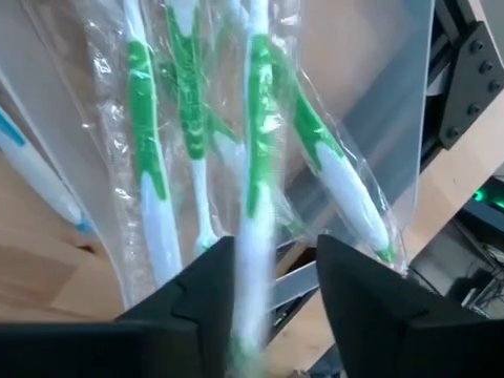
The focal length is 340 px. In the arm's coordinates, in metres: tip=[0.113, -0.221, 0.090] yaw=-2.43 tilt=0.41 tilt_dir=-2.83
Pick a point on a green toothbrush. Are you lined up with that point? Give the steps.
Green toothbrush: pixel (258, 158)
Going straight down, the gripper lands at: (237, 188)
Error right in the image ≈ 0.002 m
Error up in the image ≈ 0.021 m
Image right, in the arm's axes = (cos(yaw), sin(yaw)) = (cos(-2.43), sin(-2.43)) = (-0.757, -0.653)
Image up, in the arm's axes = (-sin(yaw), cos(yaw)) = (0.653, -0.757)
Move = error right × image right + error up × image up = 0.002 × (-0.757, -0.653) + 0.021 × (0.653, -0.757) = (0.012, -0.017) m
New position = tip + move = (0.113, -0.221) + (0.012, -0.017) = (0.125, -0.238) m
Length of the move = √(0.012² + (-0.017)²) = 0.021 m
Lined up (within 0.02 m)? 0.021 ≥ 0.02, so no
